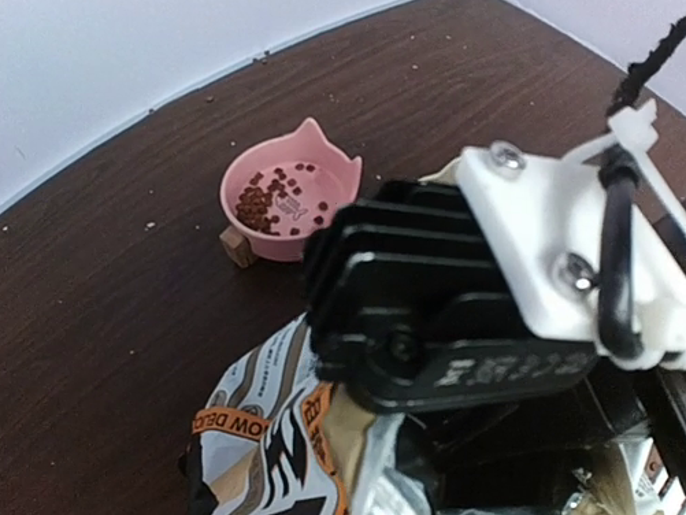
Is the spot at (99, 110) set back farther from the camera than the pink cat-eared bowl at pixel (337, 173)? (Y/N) Y
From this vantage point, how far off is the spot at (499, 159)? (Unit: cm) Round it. Around 8 cm.
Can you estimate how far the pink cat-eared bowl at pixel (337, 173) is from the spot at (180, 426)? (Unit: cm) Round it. 28 cm or so.
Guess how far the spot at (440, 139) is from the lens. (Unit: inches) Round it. Approximately 21 in.
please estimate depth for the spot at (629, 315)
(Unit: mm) Estimated at 57 mm.
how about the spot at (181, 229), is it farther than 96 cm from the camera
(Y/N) N
